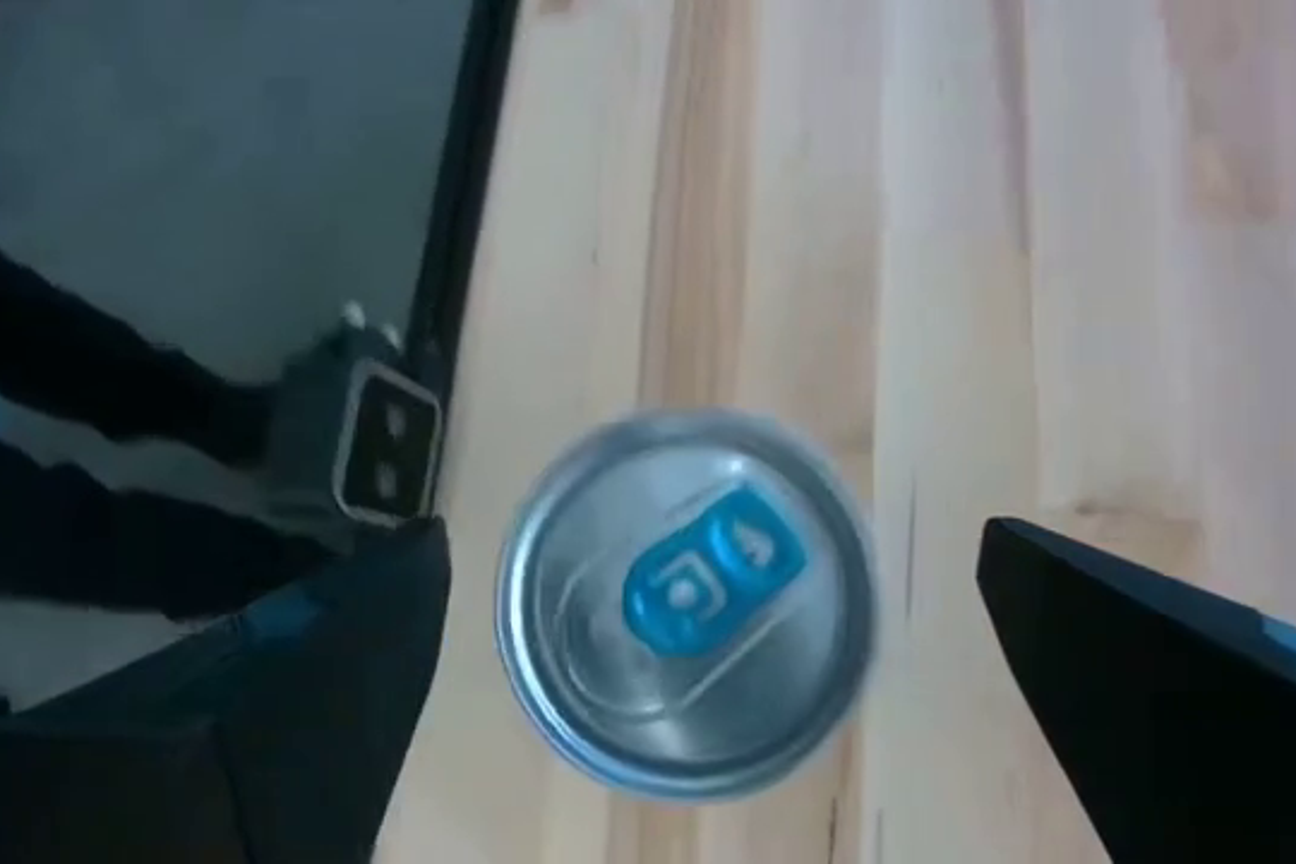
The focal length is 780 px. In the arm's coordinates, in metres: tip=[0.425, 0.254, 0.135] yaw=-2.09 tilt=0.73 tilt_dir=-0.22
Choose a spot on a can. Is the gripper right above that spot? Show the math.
Can: at (690, 615)
Going straight down, the gripper lands at: (735, 563)
Offset right in the image: about -0.008 m
Offset up in the image: about -0.007 m
Image right, in the arm's axes = (cos(yaw), sin(yaw)) = (cos(-2.09), sin(-2.09)) = (-0.496, -0.868)
Image up, in the arm's axes = (-sin(yaw), cos(yaw)) = (0.868, -0.496)
Move = offset right * image right + offset up * image up = -0.008 * (-0.496, -0.868) + (-0.007) * (0.868, -0.496) = (-0.002, 0.010) m
Target = tip + move = (0.425, 0.254) + (-0.002, 0.010) = (0.423, 0.264) m
Length of the move = sqrt((-0.002)^2 + 0.010^2) = 0.010 m
Lined up (within 0.02 m)? 0.010 < 0.02, so yes
